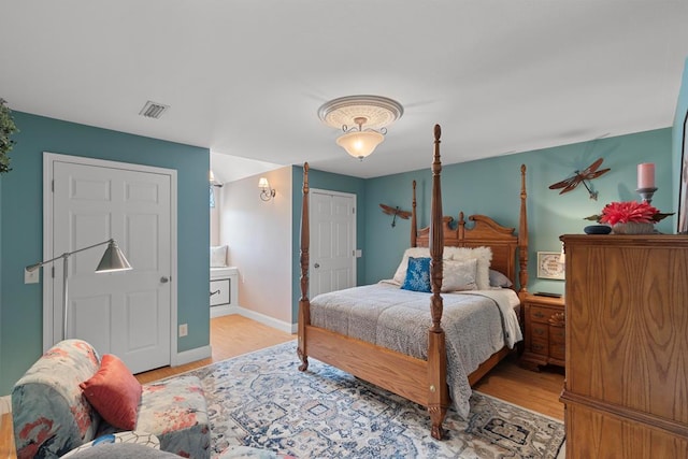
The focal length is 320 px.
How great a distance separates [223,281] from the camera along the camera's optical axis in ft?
17.5

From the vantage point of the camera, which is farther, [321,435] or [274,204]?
[274,204]

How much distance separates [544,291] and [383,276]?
7.54 ft

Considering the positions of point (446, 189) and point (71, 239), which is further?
point (446, 189)

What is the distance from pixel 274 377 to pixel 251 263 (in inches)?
98.0

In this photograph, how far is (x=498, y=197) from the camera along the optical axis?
3967mm

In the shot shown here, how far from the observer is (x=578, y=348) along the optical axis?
1.23m

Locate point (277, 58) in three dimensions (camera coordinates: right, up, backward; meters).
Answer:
(-0.36, 0.94, -1.77)

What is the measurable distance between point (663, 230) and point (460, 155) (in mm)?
1997

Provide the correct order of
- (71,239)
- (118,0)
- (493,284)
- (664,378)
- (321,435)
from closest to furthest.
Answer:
(664,378) < (118,0) < (321,435) < (71,239) < (493,284)

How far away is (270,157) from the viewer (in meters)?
4.00

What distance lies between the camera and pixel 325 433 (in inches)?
86.0

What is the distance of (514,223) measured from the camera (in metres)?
3.83

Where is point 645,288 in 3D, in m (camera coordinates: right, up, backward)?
(1.03, -0.20, -1.09)

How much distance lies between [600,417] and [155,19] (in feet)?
8.06

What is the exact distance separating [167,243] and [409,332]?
255 centimetres

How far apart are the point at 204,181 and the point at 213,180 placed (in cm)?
234

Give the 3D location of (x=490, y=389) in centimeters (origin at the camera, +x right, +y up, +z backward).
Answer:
(129, -141, -283)

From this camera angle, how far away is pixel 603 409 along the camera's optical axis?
1180 millimetres

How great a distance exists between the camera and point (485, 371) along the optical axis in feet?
9.04

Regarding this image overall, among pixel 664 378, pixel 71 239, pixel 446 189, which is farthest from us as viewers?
pixel 446 189

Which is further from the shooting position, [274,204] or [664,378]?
[274,204]

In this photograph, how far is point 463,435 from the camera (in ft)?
7.10
